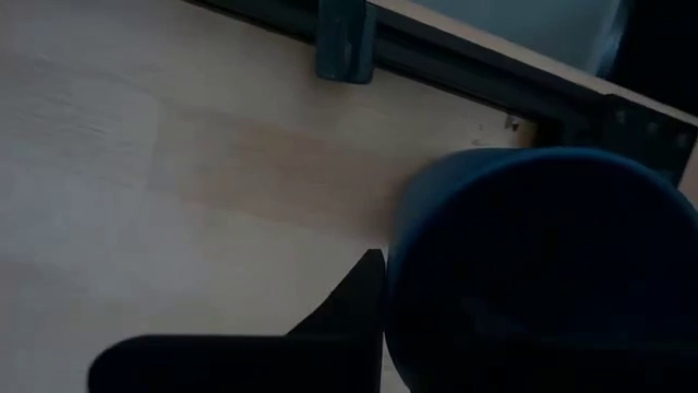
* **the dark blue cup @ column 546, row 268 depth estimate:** 12.4 centimetres
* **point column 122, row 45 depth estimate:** 18.1 centimetres
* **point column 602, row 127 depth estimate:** 20.2 centimetres
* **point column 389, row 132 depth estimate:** 20.5 centimetres
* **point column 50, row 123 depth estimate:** 17.9 centimetres
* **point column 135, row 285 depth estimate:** 19.1 centimetres
